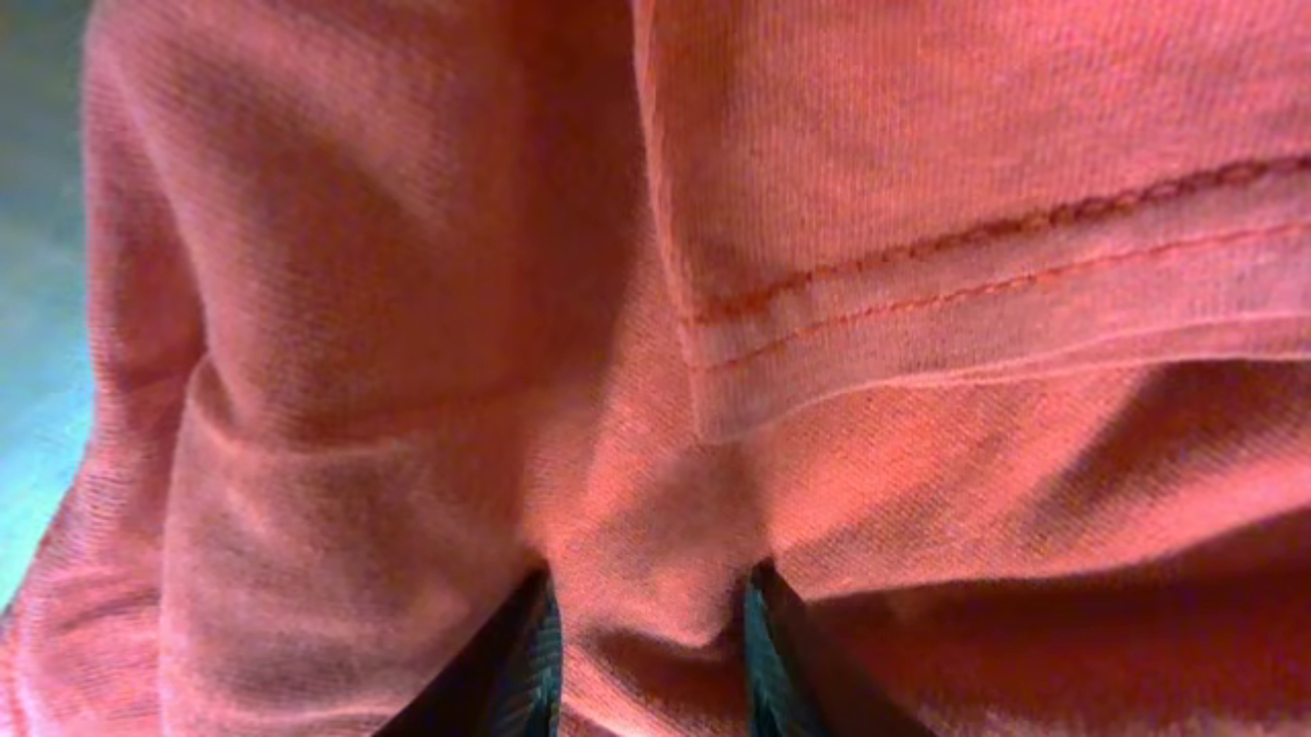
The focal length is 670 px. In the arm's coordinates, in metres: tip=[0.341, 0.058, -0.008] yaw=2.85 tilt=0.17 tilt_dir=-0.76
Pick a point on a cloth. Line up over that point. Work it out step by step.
Cloth: at (652, 293)
Where the gripper would land: (652, 597)
Gap right in the image ≈ -0.001 m
Gap up in the image ≈ 0.044 m
Image right, in the arm's axes = (cos(yaw), sin(yaw)) = (cos(2.85), sin(2.85)) = (-0.958, 0.287)
Image up, in the arm's axes = (-sin(yaw), cos(yaw)) = (-0.287, -0.958)
Move = gap right × image right + gap up × image up = -0.001 × (-0.958, 0.287) + 0.044 × (-0.287, -0.958) = (-0.012, -0.042) m
New position = tip + move = (0.341, 0.058) + (-0.012, -0.042) = (0.329, 0.016) m
Distance to move = √((-0.012)² + (-0.042)²) = 0.044 m
Lined up before the move (within 0.02 m)? 0.044 ≥ 0.02, so no
